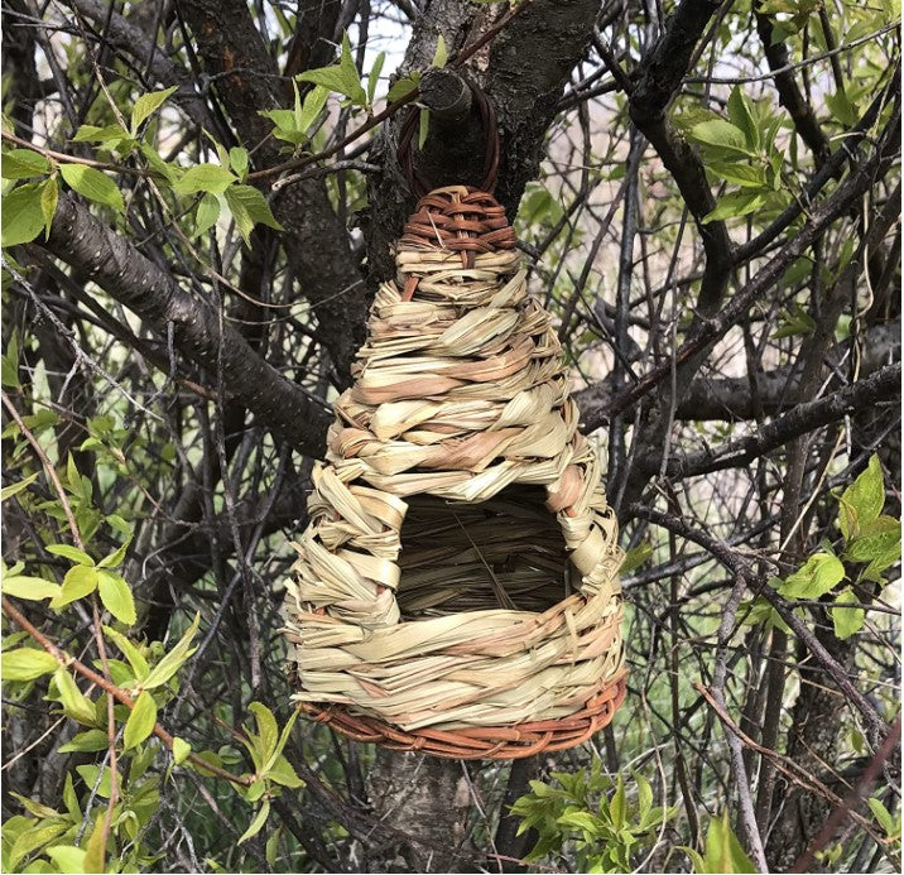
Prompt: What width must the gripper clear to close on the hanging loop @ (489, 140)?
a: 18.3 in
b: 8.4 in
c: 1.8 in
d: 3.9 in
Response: c

